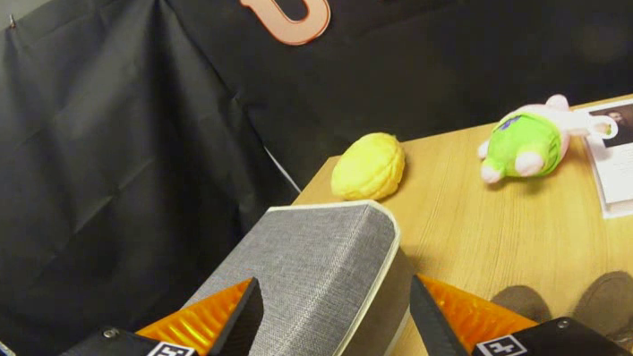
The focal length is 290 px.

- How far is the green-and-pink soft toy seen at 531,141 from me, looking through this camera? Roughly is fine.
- Estimated at 305 mm.
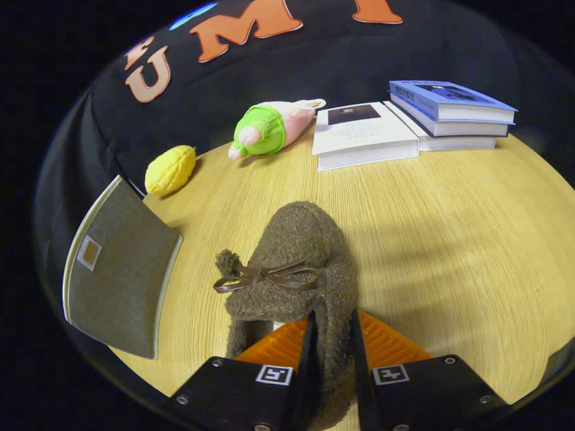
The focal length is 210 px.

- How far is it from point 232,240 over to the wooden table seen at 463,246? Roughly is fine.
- I'd say 294 mm.
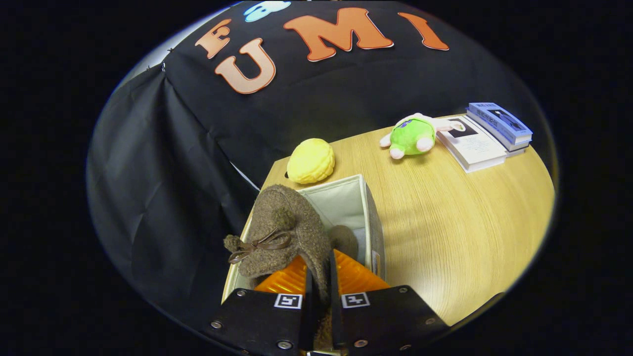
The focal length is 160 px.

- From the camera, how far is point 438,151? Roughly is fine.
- 368 mm.
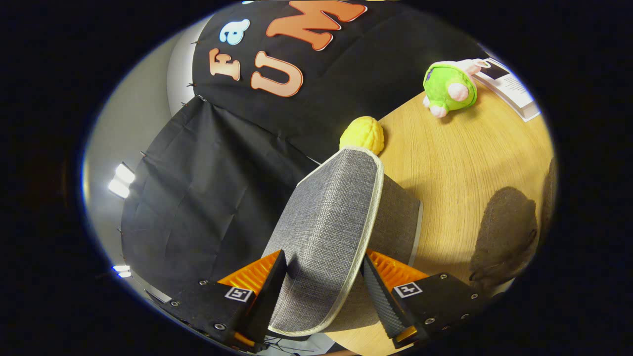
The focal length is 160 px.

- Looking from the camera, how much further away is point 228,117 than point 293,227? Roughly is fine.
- Roughly 724 mm.
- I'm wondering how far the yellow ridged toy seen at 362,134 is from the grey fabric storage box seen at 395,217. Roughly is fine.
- Best guess: 313 mm.
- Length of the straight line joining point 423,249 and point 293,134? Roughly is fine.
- Roughly 954 mm in a straight line.
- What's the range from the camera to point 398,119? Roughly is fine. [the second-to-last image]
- Maybe 580 mm.
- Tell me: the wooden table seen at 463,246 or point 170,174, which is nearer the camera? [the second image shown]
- The wooden table seen at 463,246 is closest.
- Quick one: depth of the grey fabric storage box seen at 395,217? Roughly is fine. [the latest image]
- About 189 mm from the camera.
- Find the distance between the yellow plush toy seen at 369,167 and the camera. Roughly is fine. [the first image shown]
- About 558 mm.
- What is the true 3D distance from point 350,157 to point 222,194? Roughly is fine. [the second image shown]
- I'd say 251 mm.
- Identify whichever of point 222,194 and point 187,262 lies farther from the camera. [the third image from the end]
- Point 222,194 sits farther back.
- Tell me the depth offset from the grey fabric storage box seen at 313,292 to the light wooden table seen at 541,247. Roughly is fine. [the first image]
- The light wooden table seen at 541,247 is farther by 54 mm.
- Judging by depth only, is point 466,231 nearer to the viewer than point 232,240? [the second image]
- Yes
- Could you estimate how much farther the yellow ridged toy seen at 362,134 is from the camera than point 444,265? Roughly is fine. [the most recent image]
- Around 284 mm, I think.
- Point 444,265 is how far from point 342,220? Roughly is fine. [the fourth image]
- It comes to 170 mm.
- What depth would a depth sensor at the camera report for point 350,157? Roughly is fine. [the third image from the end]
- Roughly 294 mm from the viewpoint.
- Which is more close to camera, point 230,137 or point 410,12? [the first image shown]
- It looks like point 410,12 is nearer.
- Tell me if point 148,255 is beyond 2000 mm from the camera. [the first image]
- No
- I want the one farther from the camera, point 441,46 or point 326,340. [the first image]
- Point 441,46 is further away.
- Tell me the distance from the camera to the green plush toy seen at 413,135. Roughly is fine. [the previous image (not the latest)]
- Approximately 332 mm.
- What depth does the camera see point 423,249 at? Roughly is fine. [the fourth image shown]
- Maybe 187 mm.
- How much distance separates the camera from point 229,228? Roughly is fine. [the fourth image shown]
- The camera is 824 mm from point 229,228.
